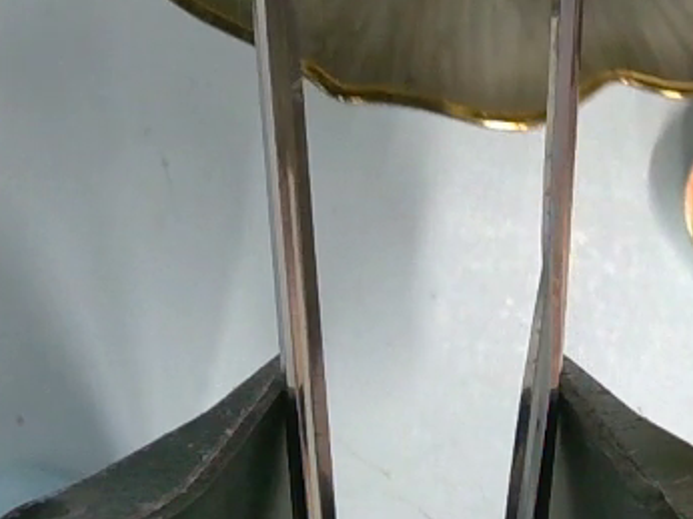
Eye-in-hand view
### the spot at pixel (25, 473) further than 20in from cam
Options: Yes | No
No

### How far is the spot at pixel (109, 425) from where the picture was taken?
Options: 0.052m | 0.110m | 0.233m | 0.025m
0.233m

